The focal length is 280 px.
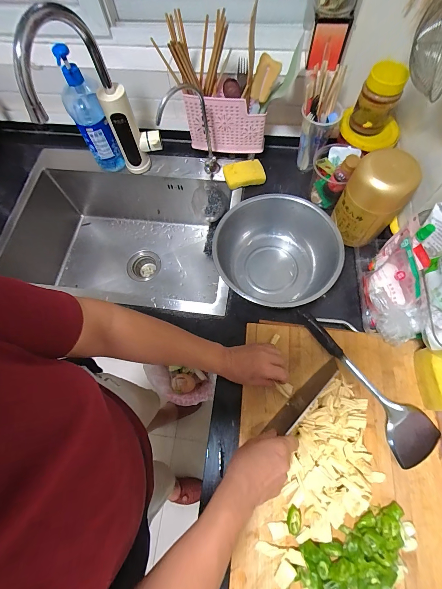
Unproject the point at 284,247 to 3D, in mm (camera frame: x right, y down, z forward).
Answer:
(146, -108, 636)

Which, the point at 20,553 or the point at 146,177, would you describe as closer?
the point at 20,553

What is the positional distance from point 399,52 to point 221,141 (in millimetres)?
391

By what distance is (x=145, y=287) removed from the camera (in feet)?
2.741

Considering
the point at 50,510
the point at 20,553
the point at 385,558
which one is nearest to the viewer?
the point at 20,553

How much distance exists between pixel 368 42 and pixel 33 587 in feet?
2.863

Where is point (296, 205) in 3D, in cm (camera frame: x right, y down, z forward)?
(15.5, -18.2, 56.6)

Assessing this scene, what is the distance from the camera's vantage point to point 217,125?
0.634 meters

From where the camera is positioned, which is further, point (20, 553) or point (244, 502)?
point (244, 502)

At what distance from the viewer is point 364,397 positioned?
1.645 ft

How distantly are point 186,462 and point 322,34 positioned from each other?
4.481 feet

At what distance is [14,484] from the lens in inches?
7.70

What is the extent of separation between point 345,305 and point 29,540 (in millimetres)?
570

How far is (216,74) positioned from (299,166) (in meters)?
0.283

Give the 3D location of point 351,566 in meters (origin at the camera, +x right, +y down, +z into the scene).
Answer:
(0.186, 0.390, 0.402)

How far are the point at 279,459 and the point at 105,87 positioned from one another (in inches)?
29.88

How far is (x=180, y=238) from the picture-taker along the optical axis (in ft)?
2.862

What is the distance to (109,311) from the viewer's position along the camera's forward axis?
0.373m

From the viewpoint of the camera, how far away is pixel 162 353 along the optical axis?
421 millimetres

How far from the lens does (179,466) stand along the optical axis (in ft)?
3.679

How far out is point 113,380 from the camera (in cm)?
62.8

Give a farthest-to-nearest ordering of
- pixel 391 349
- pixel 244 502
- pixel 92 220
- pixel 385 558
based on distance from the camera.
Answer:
1. pixel 92 220
2. pixel 391 349
3. pixel 385 558
4. pixel 244 502

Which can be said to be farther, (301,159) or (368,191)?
(301,159)
